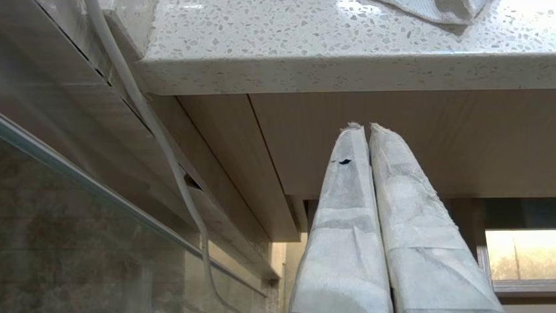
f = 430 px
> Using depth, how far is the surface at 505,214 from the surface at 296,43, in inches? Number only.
27.9
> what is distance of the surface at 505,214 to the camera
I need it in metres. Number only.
0.786
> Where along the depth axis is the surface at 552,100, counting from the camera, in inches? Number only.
12.8
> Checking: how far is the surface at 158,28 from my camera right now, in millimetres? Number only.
276
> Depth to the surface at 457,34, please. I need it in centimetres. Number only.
24.9
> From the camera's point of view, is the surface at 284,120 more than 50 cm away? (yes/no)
No.
